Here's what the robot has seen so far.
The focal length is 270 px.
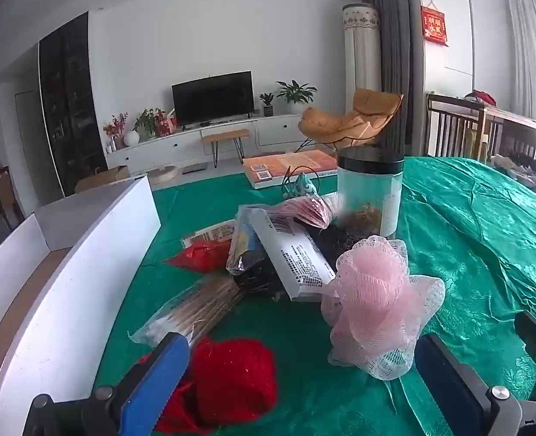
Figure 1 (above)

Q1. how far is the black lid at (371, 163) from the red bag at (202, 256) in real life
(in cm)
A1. 20.9 centimeters.

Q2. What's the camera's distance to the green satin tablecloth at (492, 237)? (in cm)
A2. 31.3 centimeters.

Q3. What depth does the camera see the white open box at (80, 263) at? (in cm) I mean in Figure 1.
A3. 22.6 centimeters.

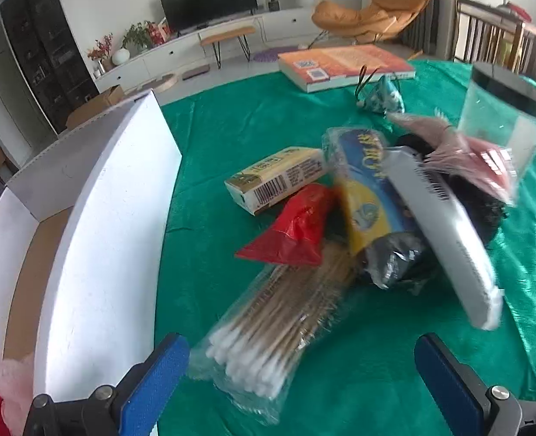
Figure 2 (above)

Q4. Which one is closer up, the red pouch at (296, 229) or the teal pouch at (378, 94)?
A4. The red pouch.

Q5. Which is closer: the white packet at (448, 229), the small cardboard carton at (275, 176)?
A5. The white packet.

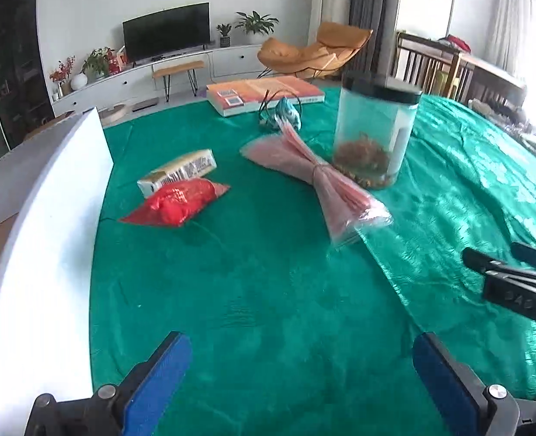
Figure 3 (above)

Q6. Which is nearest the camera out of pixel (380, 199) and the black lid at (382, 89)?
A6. The black lid at (382, 89).

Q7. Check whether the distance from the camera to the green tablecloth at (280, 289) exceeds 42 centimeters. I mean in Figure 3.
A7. No.

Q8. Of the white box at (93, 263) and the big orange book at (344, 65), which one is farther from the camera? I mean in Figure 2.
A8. The big orange book.

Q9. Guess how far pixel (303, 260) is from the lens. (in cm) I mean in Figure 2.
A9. 14.6 centimeters.

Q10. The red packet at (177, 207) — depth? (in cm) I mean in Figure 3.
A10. 20.6 centimeters.

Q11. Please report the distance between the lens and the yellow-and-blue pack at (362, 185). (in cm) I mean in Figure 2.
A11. 15.8 centimeters.

